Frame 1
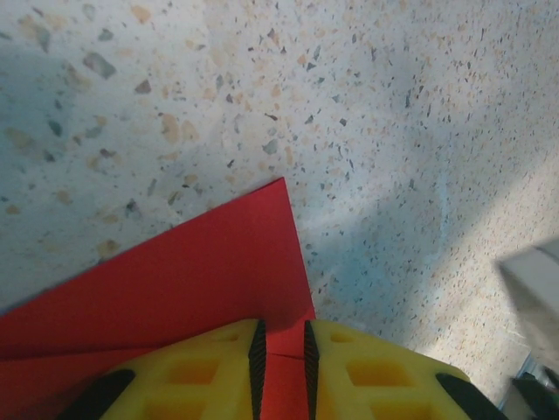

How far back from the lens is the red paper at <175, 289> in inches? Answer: roughly 2.9 inches
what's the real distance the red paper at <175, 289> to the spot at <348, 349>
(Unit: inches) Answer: roughly 1.5 inches
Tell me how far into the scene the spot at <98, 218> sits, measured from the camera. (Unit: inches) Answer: roughly 2.4 inches
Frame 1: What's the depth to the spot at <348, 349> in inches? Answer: roughly 2.8 inches
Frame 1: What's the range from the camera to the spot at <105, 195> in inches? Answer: roughly 2.4 inches
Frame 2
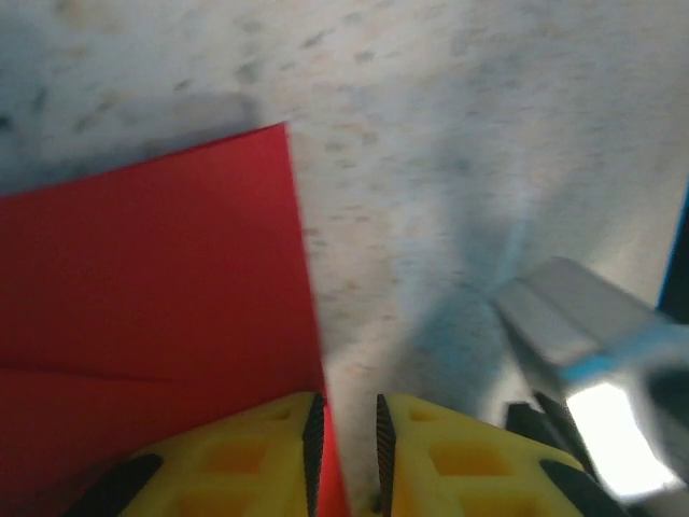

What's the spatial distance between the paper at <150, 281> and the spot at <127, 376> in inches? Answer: roughly 0.6 inches
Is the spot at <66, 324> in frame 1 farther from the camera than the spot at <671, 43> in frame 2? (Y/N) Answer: N
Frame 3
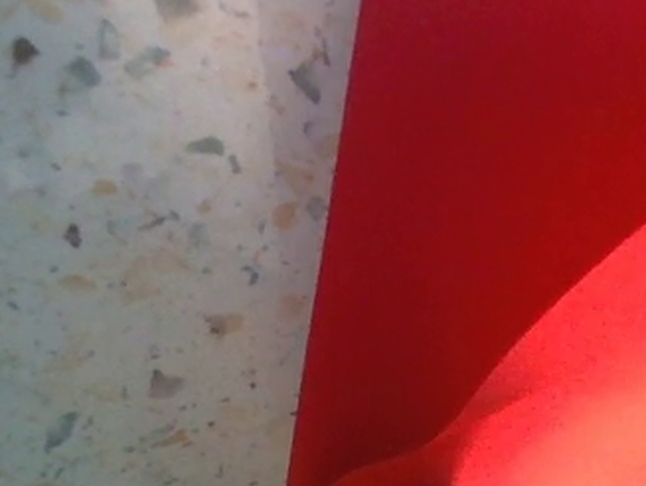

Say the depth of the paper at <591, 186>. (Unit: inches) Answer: roughly 3.4 inches
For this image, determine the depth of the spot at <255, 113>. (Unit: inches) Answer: roughly 2.7 inches
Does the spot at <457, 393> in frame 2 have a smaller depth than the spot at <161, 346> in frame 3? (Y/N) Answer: N
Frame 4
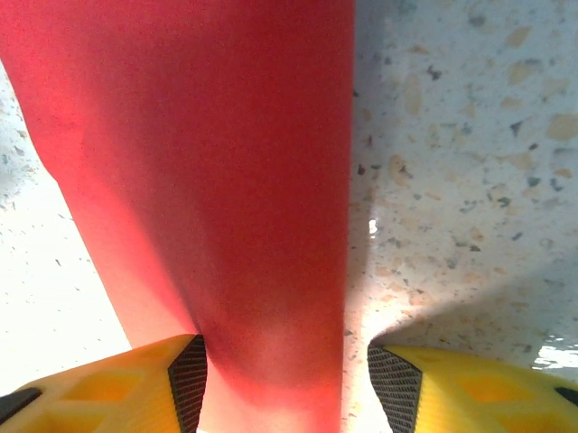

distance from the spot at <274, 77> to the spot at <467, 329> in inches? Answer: roughly 2.5 inches
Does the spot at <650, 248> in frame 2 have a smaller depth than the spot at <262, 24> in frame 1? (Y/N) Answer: N
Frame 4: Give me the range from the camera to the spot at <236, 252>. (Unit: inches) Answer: roughly 3.1 inches
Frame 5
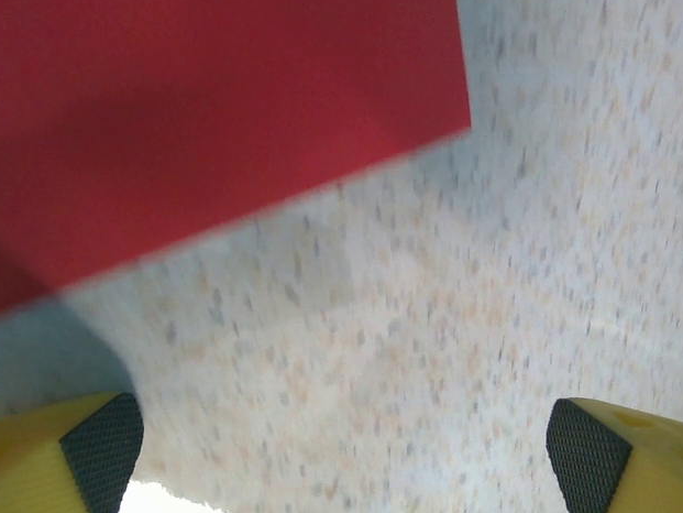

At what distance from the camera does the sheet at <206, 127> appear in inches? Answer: roughly 3.4 inches
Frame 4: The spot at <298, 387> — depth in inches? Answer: roughly 3.8 inches
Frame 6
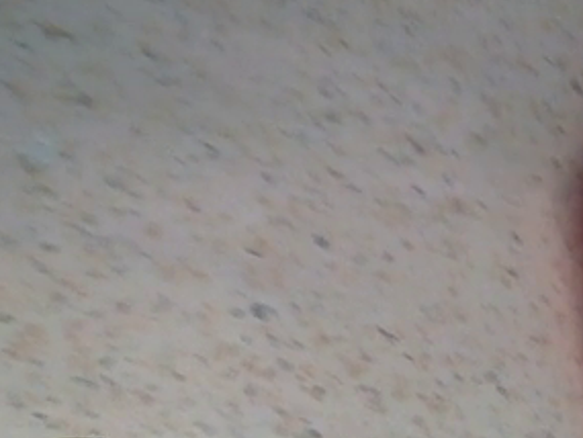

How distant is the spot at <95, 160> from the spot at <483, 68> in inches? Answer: roughly 4.7 inches
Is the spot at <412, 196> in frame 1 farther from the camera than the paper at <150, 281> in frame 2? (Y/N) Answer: Y
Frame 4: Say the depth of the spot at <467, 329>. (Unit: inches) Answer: roughly 2.9 inches
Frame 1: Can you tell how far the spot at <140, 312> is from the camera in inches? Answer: roughly 2.7 inches
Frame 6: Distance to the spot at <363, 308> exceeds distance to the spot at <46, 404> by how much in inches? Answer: roughly 1.3 inches
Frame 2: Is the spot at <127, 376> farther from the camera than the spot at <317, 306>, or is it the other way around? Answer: the spot at <317, 306>
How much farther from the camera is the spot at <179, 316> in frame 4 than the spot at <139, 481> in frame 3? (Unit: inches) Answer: 1.3 inches
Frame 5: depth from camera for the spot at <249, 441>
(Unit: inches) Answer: roughly 4.4 inches
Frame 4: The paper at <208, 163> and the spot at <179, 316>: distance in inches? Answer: roughly 2.2 inches
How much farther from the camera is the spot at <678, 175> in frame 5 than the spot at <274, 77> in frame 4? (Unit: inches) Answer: 4.8 inches
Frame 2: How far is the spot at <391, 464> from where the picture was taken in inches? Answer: roughly 2.8 inches
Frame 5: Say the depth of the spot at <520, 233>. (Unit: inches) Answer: roughly 5.5 inches
